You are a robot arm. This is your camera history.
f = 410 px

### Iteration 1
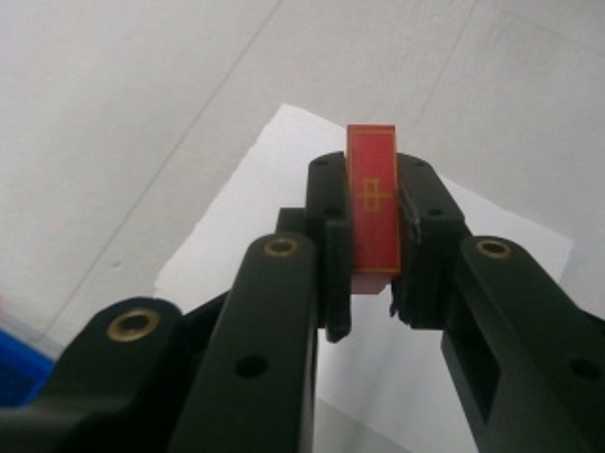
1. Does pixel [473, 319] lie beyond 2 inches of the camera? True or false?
true
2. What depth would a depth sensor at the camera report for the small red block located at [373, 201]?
About 3.9 inches.
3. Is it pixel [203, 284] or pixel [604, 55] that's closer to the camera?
Pixel [203, 284], it seems.

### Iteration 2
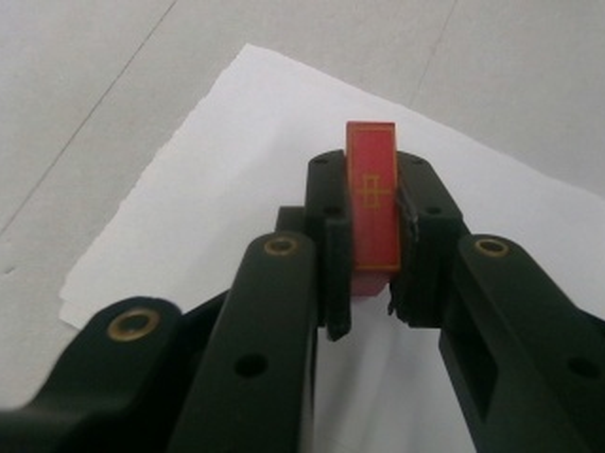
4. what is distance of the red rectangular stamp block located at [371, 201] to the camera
3.9 inches.
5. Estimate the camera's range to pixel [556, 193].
That's 5.1 inches.
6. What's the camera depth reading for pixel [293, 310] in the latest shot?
Roughly 2.5 inches.

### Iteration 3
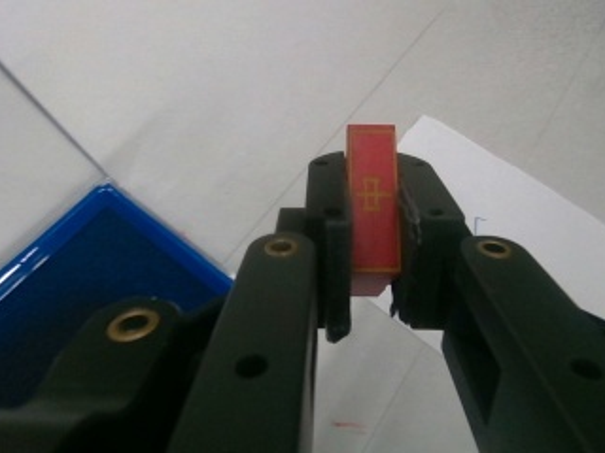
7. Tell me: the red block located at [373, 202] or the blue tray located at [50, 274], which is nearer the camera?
The red block is nearer.
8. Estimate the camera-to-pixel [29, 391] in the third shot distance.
I'd say 5.9 inches.
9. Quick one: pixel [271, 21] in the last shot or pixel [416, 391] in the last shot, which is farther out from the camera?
I think pixel [271, 21] in the last shot.
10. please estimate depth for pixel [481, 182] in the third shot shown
Around 8.1 inches.
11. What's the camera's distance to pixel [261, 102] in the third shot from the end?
Its depth is about 7.7 inches.
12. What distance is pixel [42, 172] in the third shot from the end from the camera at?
I'd say 7.2 inches.
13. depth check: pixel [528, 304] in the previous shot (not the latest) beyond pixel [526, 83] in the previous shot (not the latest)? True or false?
false
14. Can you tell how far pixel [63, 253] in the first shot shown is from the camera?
About 6.8 inches.
